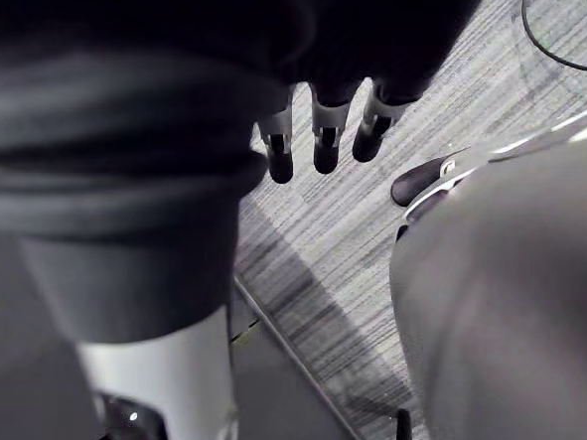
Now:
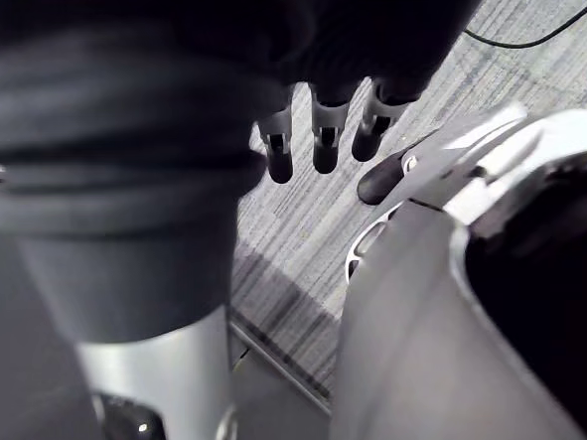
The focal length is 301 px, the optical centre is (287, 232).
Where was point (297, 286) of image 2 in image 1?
[312, 273]
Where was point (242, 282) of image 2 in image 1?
[258, 259]
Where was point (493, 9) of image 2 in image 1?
[569, 29]
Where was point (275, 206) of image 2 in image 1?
[305, 190]
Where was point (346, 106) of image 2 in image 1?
on the gripper
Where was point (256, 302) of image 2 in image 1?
[269, 281]
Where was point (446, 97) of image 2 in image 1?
[503, 110]
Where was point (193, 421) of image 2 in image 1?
moved
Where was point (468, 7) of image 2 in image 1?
on the gripper
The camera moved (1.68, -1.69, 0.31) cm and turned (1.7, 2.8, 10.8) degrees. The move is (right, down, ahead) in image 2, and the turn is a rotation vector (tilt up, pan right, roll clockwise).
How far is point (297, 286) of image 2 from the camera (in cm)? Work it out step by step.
In image 1: (312, 273)
Lens distortion: small
Corrected for the turn = (312, 273) rotated by (-1.7, -2.8, -10.8) degrees = (305, 278)
Shift in x = 305 - 297 = 8 px, too small to triangulate
Depth by eye: about 65.2 cm
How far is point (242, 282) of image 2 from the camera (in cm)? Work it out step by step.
In image 1: (258, 259)
Lens distortion: small
Corrected for the turn = (258, 259) rotated by (-1.7, -2.8, -10.8) degrees = (250, 275)
Shift in x = 250 - 242 = 8 px, too small to triangulate
Depth by eye: about 69.7 cm
